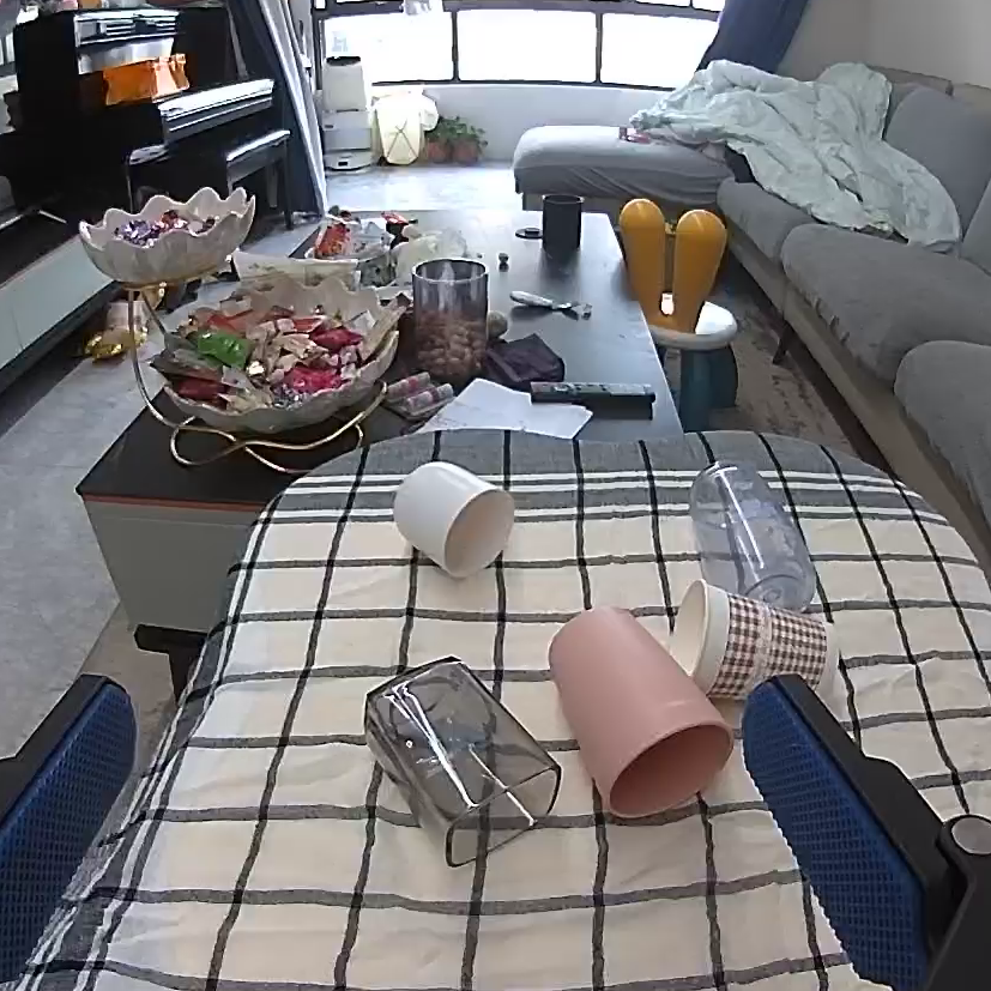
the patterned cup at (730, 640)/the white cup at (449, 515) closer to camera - The patterned cup.
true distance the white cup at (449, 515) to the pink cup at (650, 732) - 0.21 m.
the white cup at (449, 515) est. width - 0.08 m.
